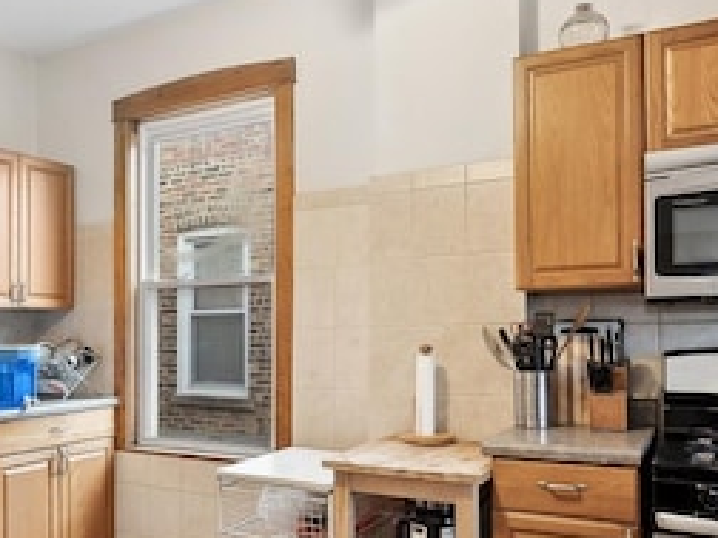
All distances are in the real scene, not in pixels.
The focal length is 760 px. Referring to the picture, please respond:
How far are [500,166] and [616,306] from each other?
2.11ft

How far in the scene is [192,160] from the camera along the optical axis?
154 inches

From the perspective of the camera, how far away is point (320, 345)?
3.34 meters

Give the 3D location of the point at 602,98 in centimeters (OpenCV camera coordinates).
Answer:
(73, -50, 263)

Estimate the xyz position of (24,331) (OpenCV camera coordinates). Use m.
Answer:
(-1.87, 0.35, 4.01)

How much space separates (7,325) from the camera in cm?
393

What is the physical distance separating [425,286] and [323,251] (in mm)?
565

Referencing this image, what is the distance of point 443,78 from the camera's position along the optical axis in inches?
123

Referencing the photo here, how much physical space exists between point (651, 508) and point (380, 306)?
1.31m

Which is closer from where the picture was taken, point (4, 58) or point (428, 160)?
point (428, 160)

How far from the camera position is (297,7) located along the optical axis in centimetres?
360

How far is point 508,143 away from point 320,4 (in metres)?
1.15

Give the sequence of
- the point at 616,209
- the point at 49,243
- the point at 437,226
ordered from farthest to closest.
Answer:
the point at 49,243 → the point at 437,226 → the point at 616,209

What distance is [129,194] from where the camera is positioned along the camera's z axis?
154 inches

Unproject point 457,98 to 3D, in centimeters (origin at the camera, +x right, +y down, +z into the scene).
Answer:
(34, -61, 308)

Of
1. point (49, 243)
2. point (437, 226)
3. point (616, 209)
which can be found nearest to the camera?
point (616, 209)

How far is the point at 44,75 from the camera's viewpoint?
426 centimetres

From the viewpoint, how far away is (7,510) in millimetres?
3039

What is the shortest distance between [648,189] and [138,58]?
102 inches

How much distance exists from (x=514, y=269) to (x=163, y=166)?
2.04 m

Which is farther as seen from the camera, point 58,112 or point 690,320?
point 58,112

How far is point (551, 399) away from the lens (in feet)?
9.06
